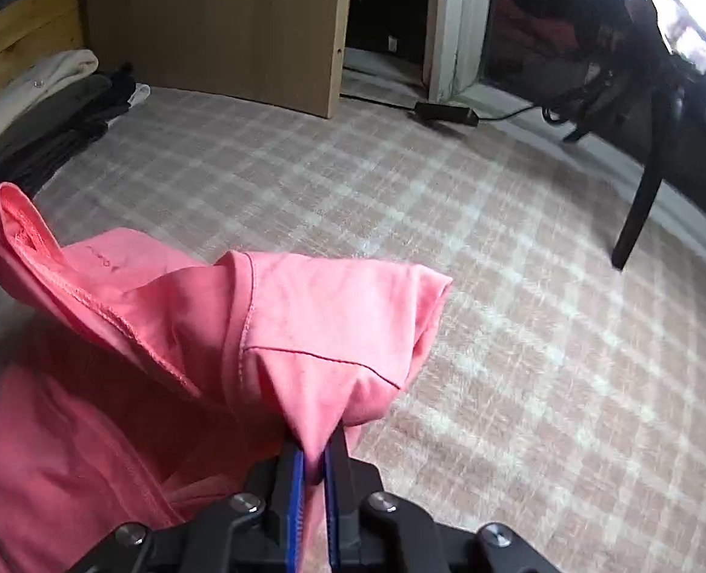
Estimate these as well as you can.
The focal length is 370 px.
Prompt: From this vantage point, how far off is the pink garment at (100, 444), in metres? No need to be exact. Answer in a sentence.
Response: Seen from the camera, the pink garment at (100, 444) lies at a depth of 0.16 m.

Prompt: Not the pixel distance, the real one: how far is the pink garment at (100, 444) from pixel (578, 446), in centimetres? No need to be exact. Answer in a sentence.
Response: The straight-line distance between the pink garment at (100, 444) and pixel (578, 446) is 30 cm.

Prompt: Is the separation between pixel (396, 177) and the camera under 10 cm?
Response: Nope.

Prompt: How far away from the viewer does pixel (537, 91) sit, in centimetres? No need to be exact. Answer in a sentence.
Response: Relative to the camera, pixel (537, 91) sits at a depth of 38 cm.

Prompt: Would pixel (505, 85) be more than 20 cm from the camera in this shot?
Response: Yep.

